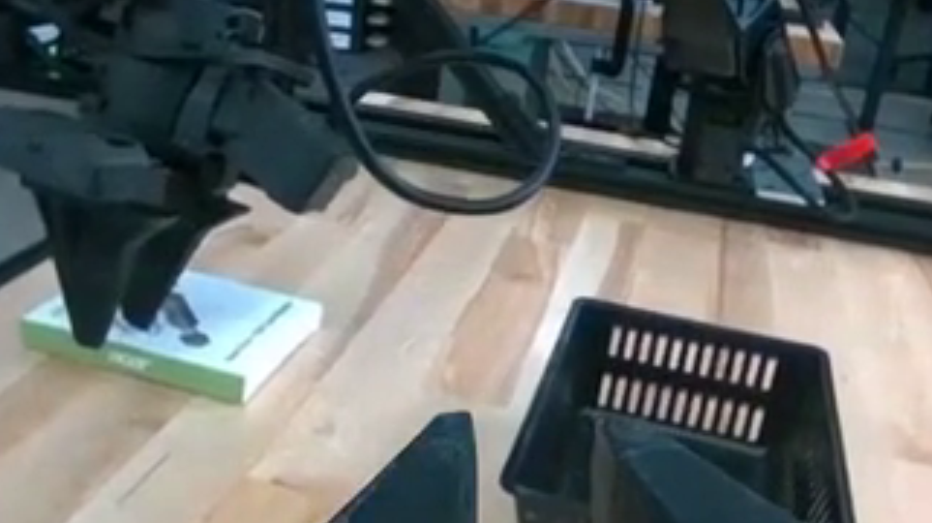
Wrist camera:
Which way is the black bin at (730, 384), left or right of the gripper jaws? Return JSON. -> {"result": "right"}
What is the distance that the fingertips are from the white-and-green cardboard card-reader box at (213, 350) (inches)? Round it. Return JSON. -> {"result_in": 14}
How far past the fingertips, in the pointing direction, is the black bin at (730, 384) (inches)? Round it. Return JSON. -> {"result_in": 11}
